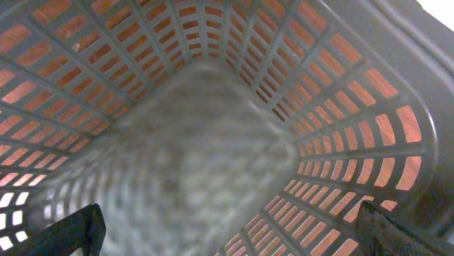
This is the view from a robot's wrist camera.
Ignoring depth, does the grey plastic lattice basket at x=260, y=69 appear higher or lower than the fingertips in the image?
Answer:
Higher
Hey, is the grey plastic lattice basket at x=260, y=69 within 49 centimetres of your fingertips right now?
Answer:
Yes
